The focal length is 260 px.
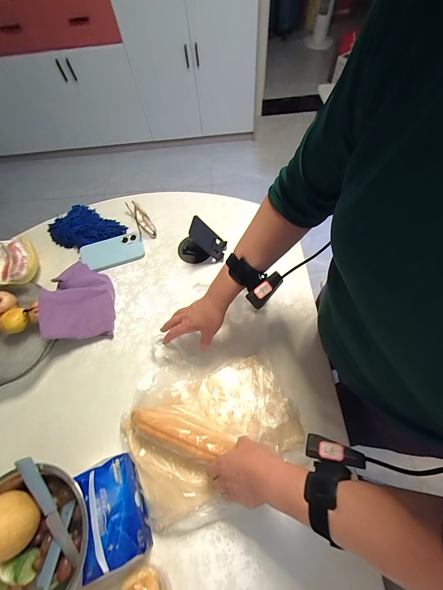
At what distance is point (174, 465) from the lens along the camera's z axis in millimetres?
468

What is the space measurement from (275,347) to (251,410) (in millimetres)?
148

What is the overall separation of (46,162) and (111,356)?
79.10 inches

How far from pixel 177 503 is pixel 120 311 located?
411mm

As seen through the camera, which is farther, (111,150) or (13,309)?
(111,150)

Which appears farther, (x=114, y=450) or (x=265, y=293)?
(x=114, y=450)

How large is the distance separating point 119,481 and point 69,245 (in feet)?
1.972

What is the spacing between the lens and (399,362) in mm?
261

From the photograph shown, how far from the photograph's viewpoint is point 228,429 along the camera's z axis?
0.481m

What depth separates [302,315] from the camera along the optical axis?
613 millimetres

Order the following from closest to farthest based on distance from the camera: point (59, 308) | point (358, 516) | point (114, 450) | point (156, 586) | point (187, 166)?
point (358, 516)
point (156, 586)
point (114, 450)
point (59, 308)
point (187, 166)

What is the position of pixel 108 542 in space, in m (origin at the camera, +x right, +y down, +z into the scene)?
(-0.166, 0.364, 0.384)

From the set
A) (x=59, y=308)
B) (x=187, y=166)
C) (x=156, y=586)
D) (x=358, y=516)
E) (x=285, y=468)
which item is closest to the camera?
(x=358, y=516)

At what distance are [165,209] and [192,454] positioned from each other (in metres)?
0.640

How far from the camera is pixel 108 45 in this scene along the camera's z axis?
1.481 m

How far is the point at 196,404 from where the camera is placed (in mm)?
498

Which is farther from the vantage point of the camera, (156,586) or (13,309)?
(13,309)

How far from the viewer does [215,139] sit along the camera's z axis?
1.860 meters

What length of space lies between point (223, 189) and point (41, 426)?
176.5 centimetres

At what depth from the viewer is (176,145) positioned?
77.46 inches

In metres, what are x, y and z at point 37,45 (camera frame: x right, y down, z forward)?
(-0.917, -1.246, 1.303)

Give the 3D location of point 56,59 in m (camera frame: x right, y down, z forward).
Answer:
(-0.927, -1.324, 1.468)

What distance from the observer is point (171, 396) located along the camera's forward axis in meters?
0.521
